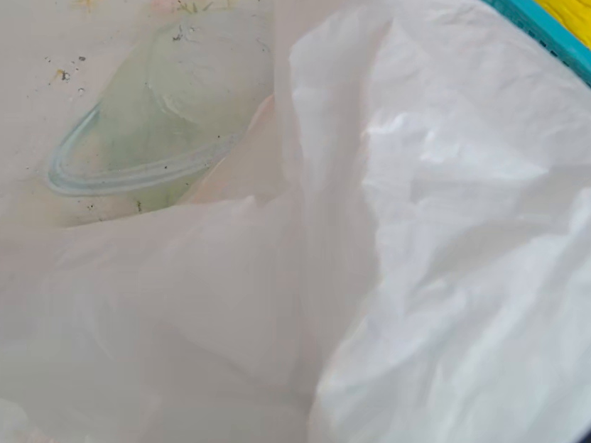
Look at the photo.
Q: Which is nearer in depth, pixel (169, 72) or pixel (548, 324)? Use a full sentence.
A: In the comparison between pixel (169, 72) and pixel (548, 324), the closer to the camera is pixel (548, 324).
Q: Which is nearer in depth, pixel (447, 231) or pixel (1, 3)? Use a full sentence.
A: In the comparison between pixel (447, 231) and pixel (1, 3), the closer to the camera is pixel (447, 231).
Q: Which is nearer in depth, pixel (2, 115) or pixel (407, 162)? Use a full sentence.
A: In the comparison between pixel (2, 115) and pixel (407, 162), the closer to the camera is pixel (407, 162).
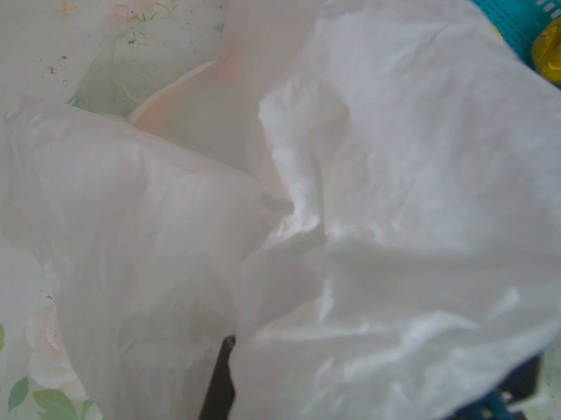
Q: Which is nearer in depth, pixel (150, 103) or pixel (323, 166)? Use a full sentence.
A: In the comparison between pixel (150, 103) and pixel (323, 166), the closer to the camera is pixel (323, 166).
Q: Which is nearer in depth, pixel (432, 100) or pixel (148, 47)? Use a full sentence.
A: In the comparison between pixel (432, 100) and pixel (148, 47), the closer to the camera is pixel (432, 100).
Q: Which is nearer in depth, pixel (45, 269) or pixel (471, 65)? Use a full sentence.
A: In the comparison between pixel (45, 269) and pixel (471, 65), the closer to the camera is pixel (471, 65).
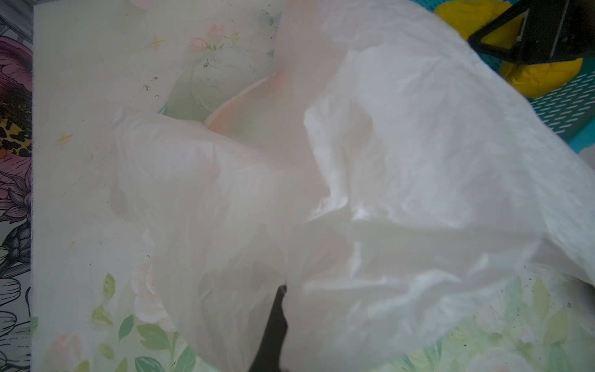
Q: Which is nearer in depth, pixel (489, 53) or pixel (432, 183)? Use a full sentence.
A: In the comparison between pixel (489, 53) and pixel (432, 183), the closer to the camera is pixel (432, 183).
Q: Which is nearer in depth, pixel (473, 121) or pixel (221, 92)? Use a full sentence.
A: In the comparison between pixel (473, 121) and pixel (221, 92), the closer to the camera is pixel (473, 121).
